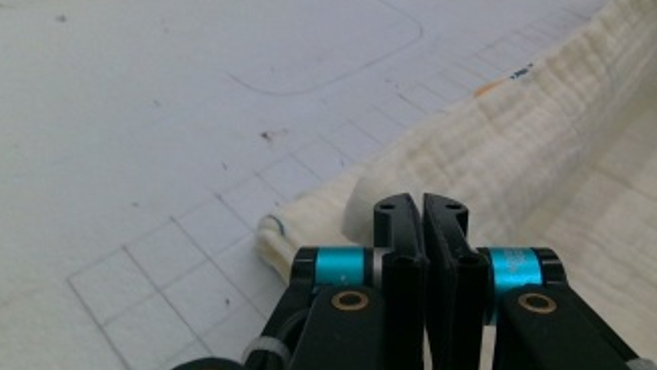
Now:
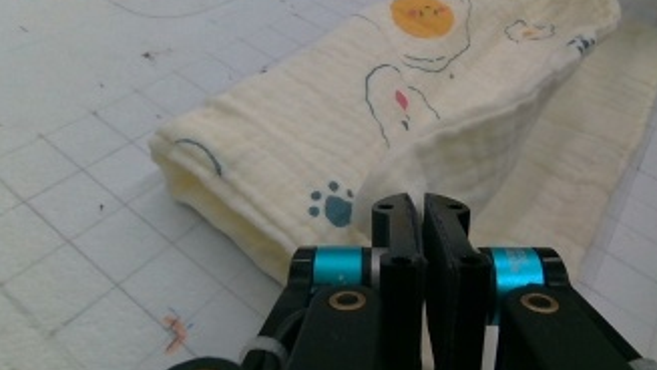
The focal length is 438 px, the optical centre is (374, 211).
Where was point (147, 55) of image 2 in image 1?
[265, 135]
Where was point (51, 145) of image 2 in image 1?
[181, 230]
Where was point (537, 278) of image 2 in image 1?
on the gripper
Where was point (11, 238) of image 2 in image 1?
[146, 329]
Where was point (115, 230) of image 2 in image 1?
[239, 329]
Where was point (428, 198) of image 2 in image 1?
on the gripper
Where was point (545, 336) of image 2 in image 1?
on the gripper
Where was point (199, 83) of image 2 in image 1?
[314, 169]
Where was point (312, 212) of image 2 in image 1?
hidden
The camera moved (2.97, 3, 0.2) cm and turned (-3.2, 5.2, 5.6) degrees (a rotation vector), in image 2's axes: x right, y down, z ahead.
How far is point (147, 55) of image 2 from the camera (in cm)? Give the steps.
Same point in image 1: (265, 135)
Lens distortion: small
Without the rotation = (265, 135) rotated by (3.2, -5.2, -5.6) degrees = (212, 121)
Shift in y = 121 - 55 = 66 px
Pixels from centre = 121 - 211 = -90 px
Depth = (focal length × move down - pixels from centre × move ahead) / shift = (438 × 3 - (-90) × 0.2) / 66 = (1314 - (-18)) / 66 = 1332 / 66 = 20.2 cm
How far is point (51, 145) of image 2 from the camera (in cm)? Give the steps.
Same point in image 1: (181, 230)
Lens distortion: small
Without the rotation = (181, 230) rotated by (3.2, -5.2, -5.6) degrees = (134, 227)
Shift in x = 134 - 51 = 83 px
Pixels from centre = 134 - 374 = -240 px
Depth = (focal length × move right - pixels from centre × move ahead) / shift = (438 × 2.97 - (-240) × 0.2) / 83 = (1300.86 - (-48)) / 83 = 1348.86 / 83 = 16.3 cm
